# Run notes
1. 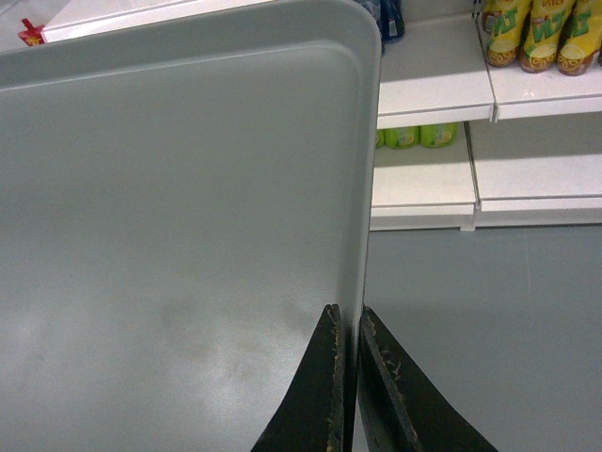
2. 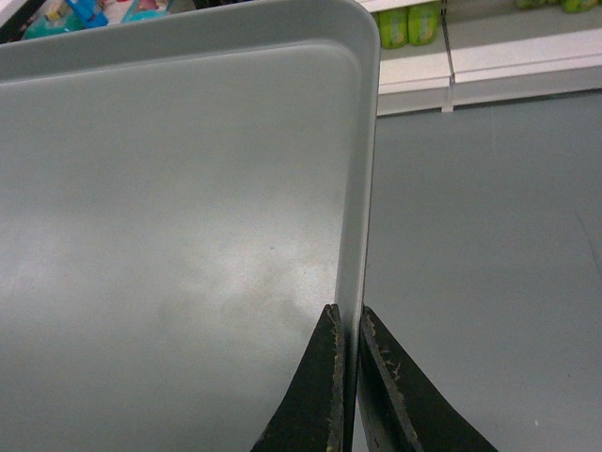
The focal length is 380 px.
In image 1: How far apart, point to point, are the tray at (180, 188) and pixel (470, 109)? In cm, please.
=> 77.0
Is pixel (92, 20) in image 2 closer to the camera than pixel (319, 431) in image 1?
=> Nope
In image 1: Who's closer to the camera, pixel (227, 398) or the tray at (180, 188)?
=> pixel (227, 398)
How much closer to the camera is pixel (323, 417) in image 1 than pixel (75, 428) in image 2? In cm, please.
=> 4.8
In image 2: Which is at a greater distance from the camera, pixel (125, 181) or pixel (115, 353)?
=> pixel (125, 181)
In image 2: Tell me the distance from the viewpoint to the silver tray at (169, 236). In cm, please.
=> 12.9
